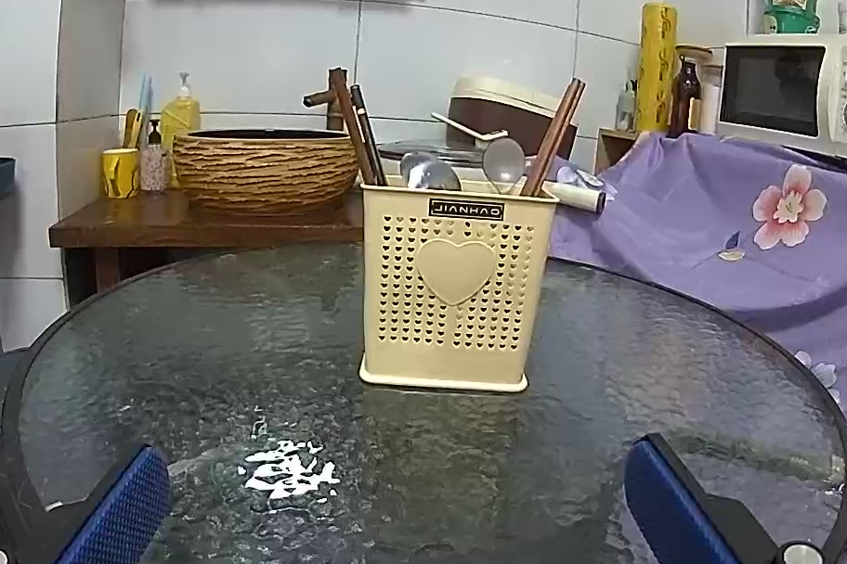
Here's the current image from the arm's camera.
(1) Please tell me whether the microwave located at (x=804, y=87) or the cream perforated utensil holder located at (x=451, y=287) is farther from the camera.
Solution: microwave
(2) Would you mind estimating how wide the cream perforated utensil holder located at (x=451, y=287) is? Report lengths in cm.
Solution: 13.1
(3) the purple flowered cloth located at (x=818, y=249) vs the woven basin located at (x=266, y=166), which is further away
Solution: woven basin
